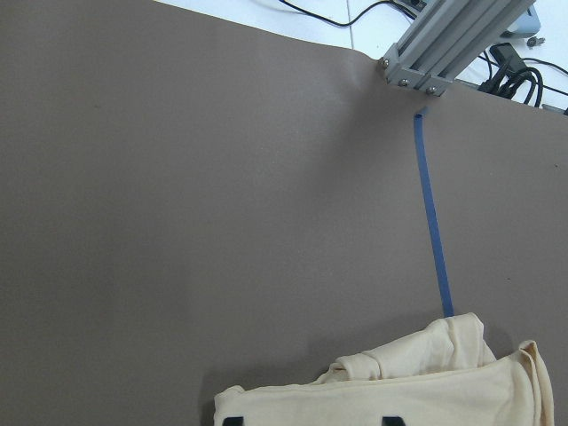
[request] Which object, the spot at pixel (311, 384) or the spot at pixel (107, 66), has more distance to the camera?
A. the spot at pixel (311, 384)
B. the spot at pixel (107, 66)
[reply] B.
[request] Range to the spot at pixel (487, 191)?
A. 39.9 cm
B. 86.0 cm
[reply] A.
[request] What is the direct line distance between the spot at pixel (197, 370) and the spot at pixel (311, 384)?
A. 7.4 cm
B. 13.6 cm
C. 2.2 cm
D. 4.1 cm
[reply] A.
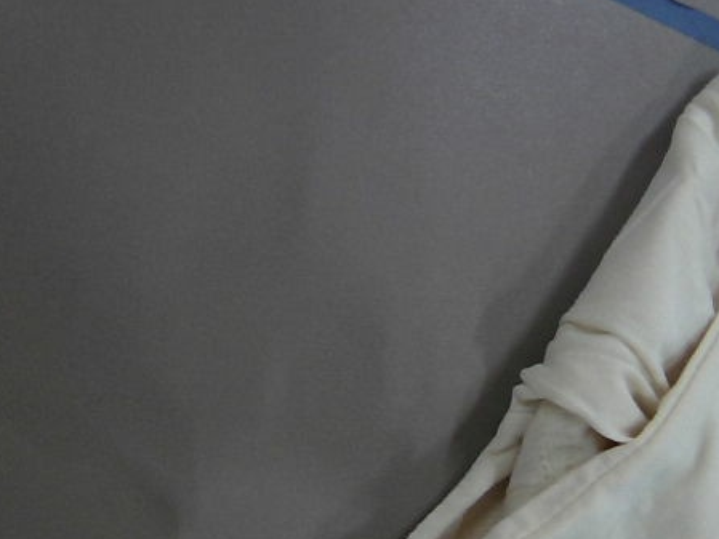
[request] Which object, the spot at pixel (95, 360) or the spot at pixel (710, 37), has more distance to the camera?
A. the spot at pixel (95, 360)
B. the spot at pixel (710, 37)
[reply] B.
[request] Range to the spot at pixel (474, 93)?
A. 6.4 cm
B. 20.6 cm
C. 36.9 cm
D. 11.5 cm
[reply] B.
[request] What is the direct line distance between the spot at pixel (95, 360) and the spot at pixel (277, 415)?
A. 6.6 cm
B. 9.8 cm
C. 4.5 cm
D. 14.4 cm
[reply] C.
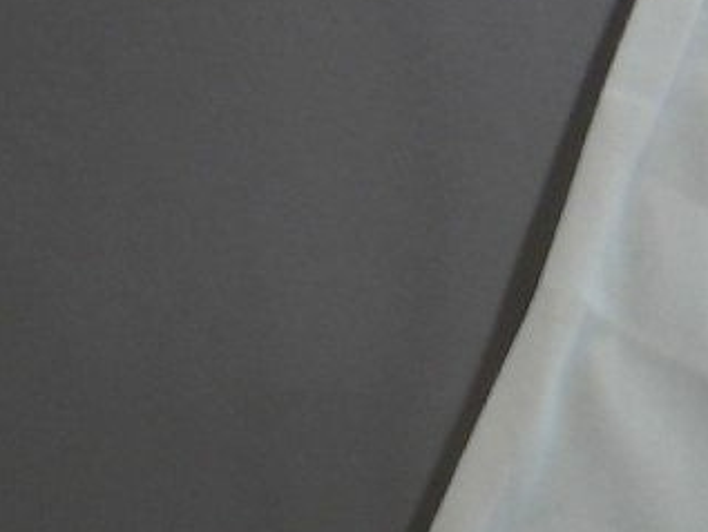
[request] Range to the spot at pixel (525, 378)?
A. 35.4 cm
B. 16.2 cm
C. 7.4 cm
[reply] B.
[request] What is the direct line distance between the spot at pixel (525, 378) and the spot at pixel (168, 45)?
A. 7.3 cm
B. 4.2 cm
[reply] A.
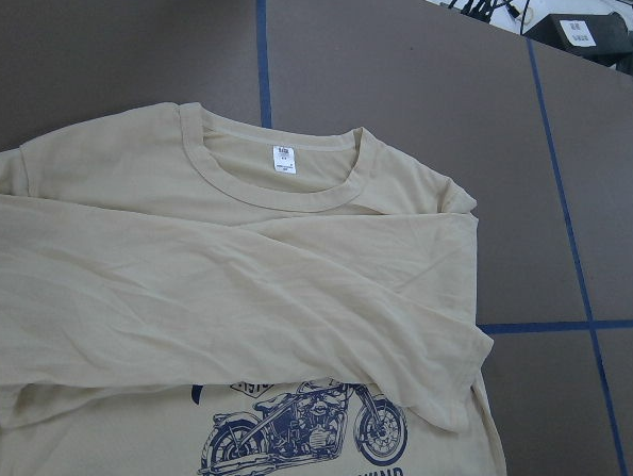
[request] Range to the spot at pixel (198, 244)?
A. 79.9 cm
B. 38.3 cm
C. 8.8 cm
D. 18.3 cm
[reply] B.
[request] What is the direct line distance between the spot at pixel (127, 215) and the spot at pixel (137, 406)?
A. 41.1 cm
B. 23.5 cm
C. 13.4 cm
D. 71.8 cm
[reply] C.
